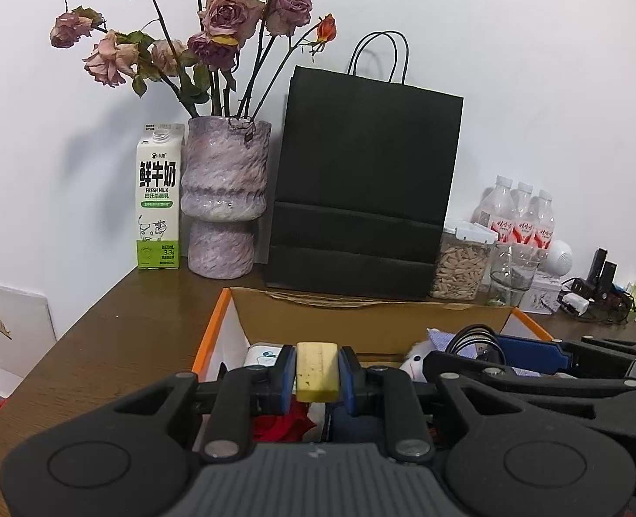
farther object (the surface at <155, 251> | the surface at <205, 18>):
The surface at <155, 251>
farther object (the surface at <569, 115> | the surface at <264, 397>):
The surface at <569, 115>
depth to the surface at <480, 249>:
19.5 in
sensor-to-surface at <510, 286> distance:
19.6 in
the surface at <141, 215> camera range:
17.9 in
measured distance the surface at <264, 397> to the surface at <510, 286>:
21.2 in
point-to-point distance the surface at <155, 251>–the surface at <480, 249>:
20.9 in
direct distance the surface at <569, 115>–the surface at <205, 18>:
28.7 in
